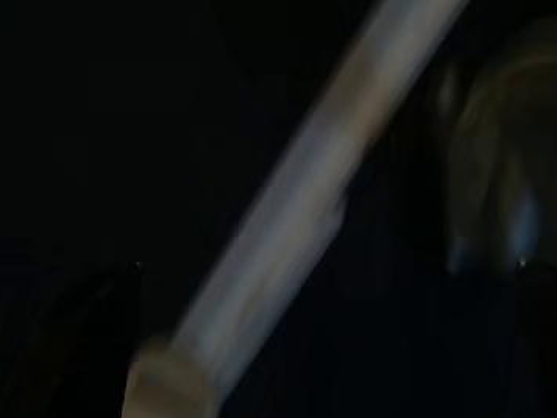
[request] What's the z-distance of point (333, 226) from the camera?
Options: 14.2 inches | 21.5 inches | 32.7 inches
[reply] 21.5 inches
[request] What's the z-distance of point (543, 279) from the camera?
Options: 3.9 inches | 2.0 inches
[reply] 3.9 inches
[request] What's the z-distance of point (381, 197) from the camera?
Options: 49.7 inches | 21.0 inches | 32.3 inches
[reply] 21.0 inches
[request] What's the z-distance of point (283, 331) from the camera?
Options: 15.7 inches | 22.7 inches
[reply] 22.7 inches
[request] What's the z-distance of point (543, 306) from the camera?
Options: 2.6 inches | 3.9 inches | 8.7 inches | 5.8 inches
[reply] 3.9 inches
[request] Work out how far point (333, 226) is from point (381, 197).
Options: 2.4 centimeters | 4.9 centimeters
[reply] 4.9 centimeters
